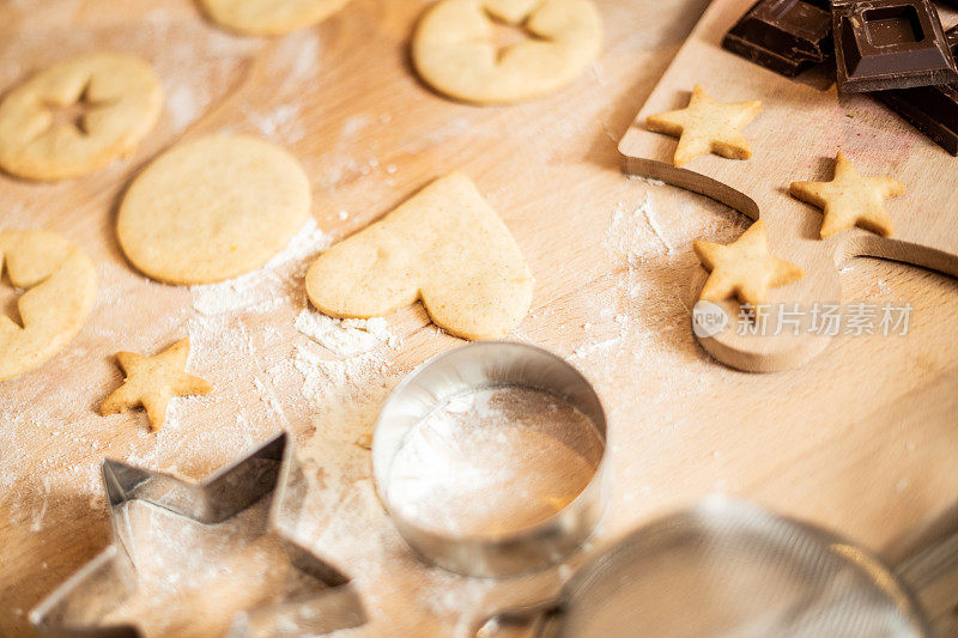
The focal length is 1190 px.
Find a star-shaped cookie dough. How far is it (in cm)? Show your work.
Position in the image: (707, 127)
Edges: (648, 128), (753, 119)
Size in pixels = √((753 − 648)² + (128 − 119)²) = 105 px
True size ≈ 3.2 cm
Depth = focal length × true size / size in pixels = 1190 × 3.2 / 105 = 36.3 cm
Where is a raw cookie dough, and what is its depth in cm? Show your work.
Position in the image: (429, 265)
Edges: (309, 269), (525, 262)
Size in pixels = √((525 − 309)² + (269 − 262)²) = 216 px
True size ≈ 6.3 cm
Depth = focal length × true size / size in pixels = 1190 × 6.3 / 216 = 34.7 cm
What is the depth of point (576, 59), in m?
0.39
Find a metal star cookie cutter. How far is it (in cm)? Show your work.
Position in the image: (207, 510)
Edges: (30, 613), (339, 570)
Size in pixels = √((339 − 30)² + (613 − 570)²) = 312 px
True size ≈ 7.7 cm
Depth = focal length × true size / size in pixels = 1190 × 7.7 / 312 = 29.4 cm
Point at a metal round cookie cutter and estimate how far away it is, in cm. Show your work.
Position in the image: (473, 380)
Edges: (464, 346), (516, 573)
Size in pixels = √((516 − 464)² + (573 − 346)²) = 233 px
True size ≈ 6.1 cm
Depth = focal length × true size / size in pixels = 1190 × 6.1 / 233 = 31.2 cm
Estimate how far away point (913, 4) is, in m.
0.35
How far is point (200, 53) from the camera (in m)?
0.43
